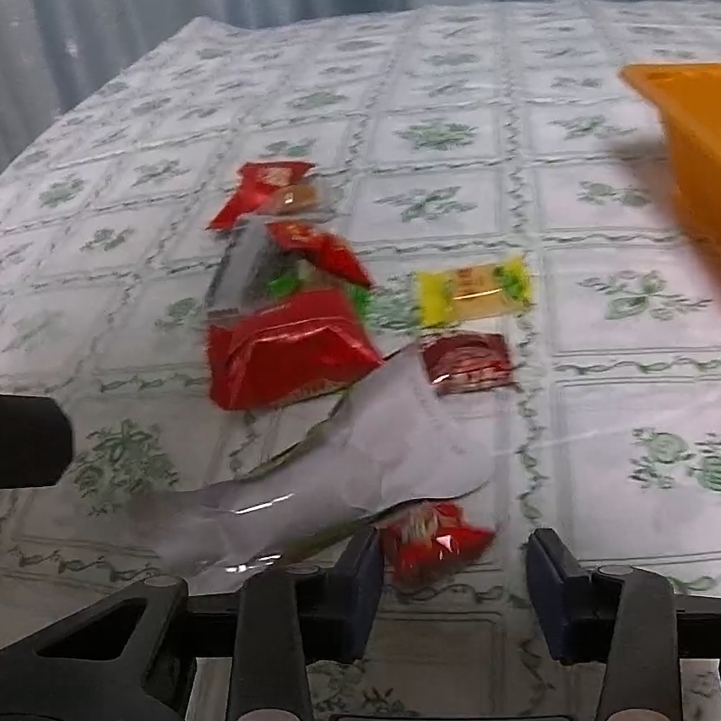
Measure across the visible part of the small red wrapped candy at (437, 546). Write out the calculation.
True span ~ 2.1 cm
Edges: (419, 507), (450, 573)
Span in the image = sqrt((450 - 419)**2 + (573 - 507)**2) = 73 px
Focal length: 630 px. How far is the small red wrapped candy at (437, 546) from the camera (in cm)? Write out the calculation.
Depth = focal length * true span / span in the image = 630 * 2.1 / 73 = 18.1 cm
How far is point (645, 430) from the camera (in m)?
0.206
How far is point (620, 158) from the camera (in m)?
0.345
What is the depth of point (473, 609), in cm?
16.9
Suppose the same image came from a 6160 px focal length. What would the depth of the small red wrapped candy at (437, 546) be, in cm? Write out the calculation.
Depth = focal length * true span / span in the image = 6160 * 2.1 / 73 = 177.2 cm
